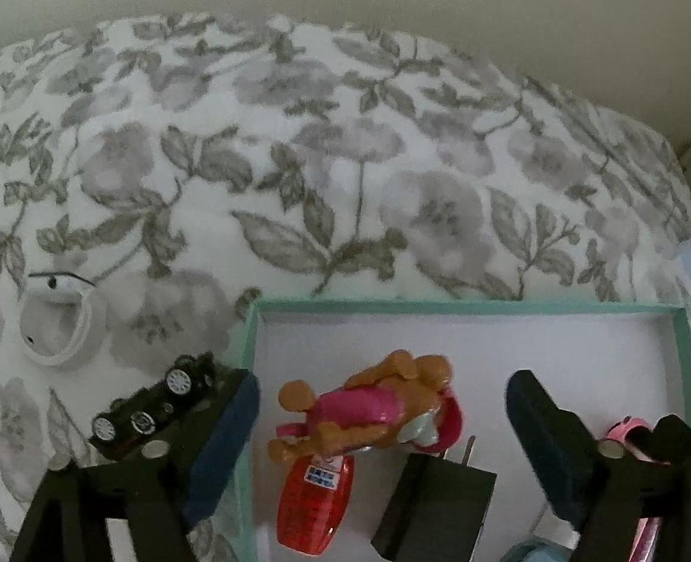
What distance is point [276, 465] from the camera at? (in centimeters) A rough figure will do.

15

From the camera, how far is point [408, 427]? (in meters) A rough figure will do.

0.13

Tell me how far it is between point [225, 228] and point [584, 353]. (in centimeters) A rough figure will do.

22

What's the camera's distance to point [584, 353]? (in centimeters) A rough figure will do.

19

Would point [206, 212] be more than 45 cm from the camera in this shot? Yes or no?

No.

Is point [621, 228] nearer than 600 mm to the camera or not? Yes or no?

Yes.

